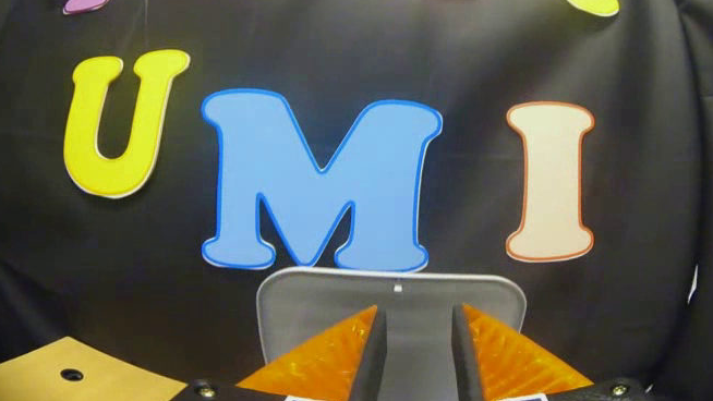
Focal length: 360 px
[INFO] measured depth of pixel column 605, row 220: 50.2 cm
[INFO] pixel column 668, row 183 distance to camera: 47.3 cm
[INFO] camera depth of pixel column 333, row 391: 10.1 cm
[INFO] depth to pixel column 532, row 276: 51.3 cm
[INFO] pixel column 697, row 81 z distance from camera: 41.8 cm
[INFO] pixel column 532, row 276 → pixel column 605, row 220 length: 18.0 cm
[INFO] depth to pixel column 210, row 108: 49.3 cm
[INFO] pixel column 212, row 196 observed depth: 50.4 cm
